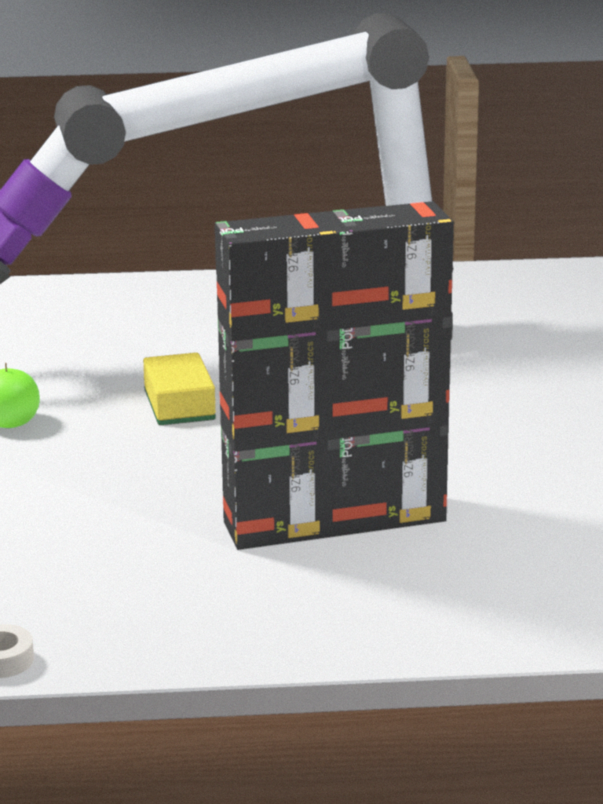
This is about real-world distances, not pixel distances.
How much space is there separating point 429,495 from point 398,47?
1.698 feet

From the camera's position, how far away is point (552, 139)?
5.706 meters

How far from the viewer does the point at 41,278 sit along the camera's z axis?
8.205 feet

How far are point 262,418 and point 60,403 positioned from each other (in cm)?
41.5

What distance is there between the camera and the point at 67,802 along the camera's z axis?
113.90 inches

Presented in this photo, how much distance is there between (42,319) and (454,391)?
519 mm

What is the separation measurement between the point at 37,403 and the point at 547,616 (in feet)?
2.059

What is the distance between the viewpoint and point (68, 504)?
1955 millimetres

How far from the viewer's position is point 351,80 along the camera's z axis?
2.151 meters

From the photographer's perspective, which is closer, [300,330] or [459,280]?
[300,330]

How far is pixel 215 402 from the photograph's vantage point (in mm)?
2165

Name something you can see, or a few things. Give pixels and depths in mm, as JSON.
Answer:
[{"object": "box", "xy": [334, 371], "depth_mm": 1818}]

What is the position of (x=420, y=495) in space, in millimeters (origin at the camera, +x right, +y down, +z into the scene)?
(112, 89, 1896)

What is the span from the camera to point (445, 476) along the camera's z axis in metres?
1.894

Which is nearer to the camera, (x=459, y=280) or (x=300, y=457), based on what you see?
(x=300, y=457)

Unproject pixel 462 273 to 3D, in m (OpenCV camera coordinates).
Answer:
(0.200, -0.160, 2.502)

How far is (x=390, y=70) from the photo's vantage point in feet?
7.007

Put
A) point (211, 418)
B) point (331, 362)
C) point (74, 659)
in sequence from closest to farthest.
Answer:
1. point (74, 659)
2. point (331, 362)
3. point (211, 418)
